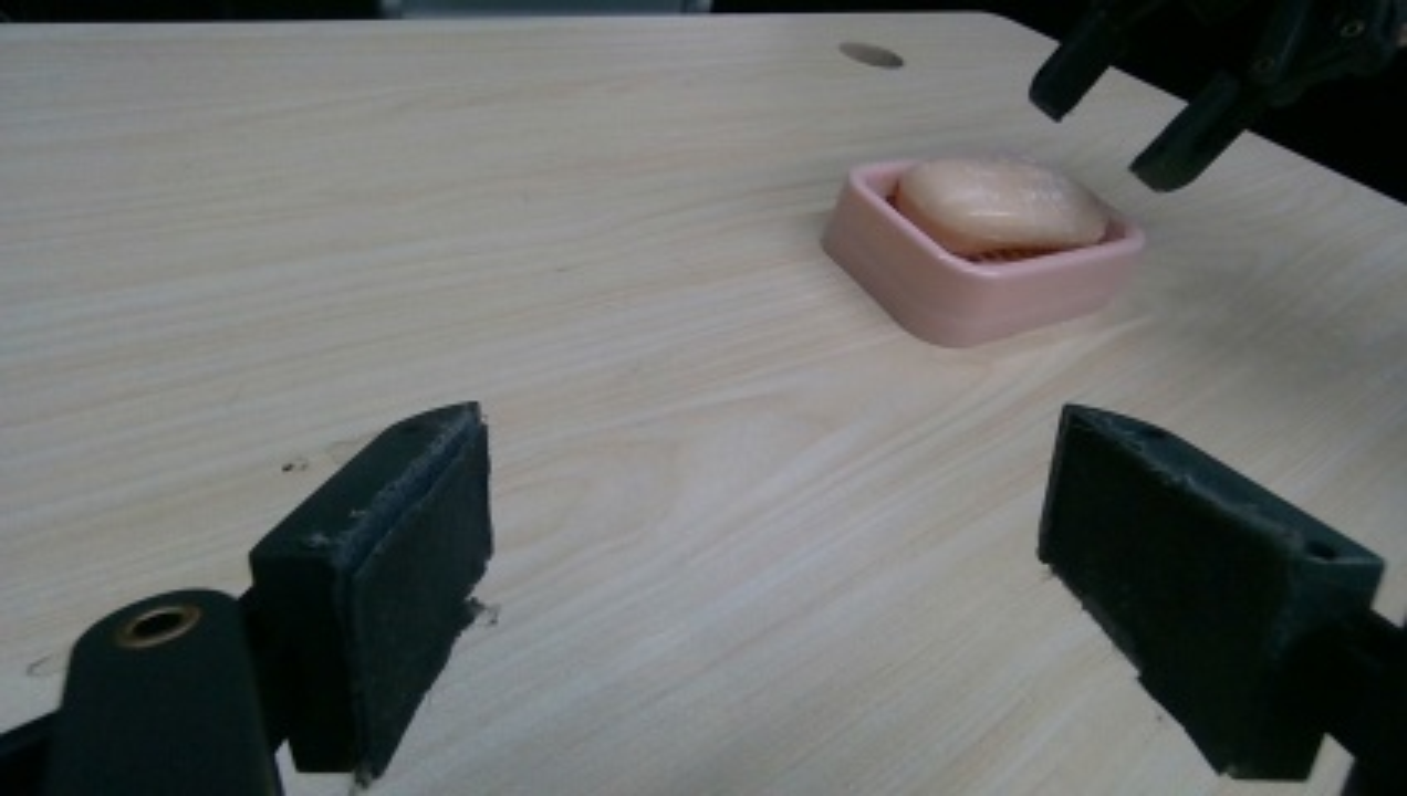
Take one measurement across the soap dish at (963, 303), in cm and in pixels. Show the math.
Physical span ≈ 12.8 cm
Edges: (829, 228), (1109, 299)
Apparent span = √((1109 − 829)² + (299 − 228)²) = 289 px
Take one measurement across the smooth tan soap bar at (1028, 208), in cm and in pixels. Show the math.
Physical span ≈ 9.0 cm
Edges: (897, 208), (1103, 208)
Apparent span = 1103 − 897 = 206 px
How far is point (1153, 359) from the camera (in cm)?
30.2
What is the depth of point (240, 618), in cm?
6.3
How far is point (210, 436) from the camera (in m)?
0.195
